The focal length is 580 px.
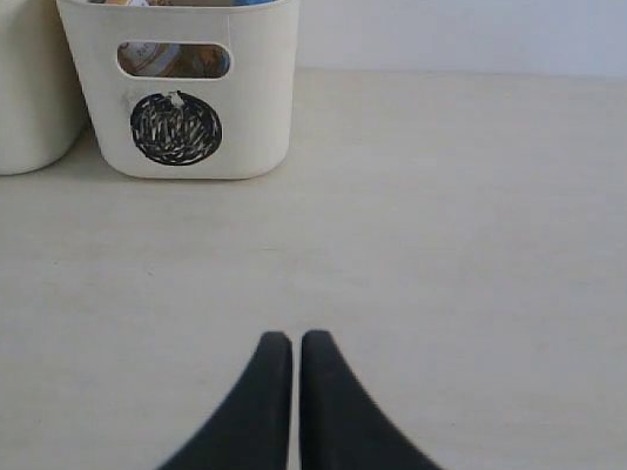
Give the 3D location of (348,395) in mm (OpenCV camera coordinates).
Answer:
(5, 25, 91)

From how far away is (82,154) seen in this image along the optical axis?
0.498 m

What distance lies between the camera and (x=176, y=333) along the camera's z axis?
34.3cm

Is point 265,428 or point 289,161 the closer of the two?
point 265,428

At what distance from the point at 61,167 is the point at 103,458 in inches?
11.05

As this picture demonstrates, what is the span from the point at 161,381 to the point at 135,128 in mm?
203

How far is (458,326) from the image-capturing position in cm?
35.4

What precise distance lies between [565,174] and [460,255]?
154 millimetres

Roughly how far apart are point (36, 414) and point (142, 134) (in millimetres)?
216

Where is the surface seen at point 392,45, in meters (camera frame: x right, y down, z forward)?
(0.088, -0.210, 0.639)

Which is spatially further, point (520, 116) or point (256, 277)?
point (520, 116)

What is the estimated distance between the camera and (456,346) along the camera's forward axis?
34.2cm

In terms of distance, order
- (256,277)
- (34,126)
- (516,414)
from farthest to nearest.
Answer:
1. (34,126)
2. (256,277)
3. (516,414)

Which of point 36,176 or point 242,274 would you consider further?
point 36,176

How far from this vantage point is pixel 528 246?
0.415 m

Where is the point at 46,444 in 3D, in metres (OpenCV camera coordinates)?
(-0.130, 0.102, 0.286)

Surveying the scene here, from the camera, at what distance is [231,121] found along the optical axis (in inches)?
16.88

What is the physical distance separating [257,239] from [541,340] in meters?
0.195

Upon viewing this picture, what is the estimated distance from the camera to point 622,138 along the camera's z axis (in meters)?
0.545

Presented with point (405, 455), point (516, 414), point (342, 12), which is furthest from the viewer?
point (342, 12)

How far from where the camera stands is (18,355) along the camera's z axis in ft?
1.074

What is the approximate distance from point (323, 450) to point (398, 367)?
26.1cm

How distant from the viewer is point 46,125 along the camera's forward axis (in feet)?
1.504
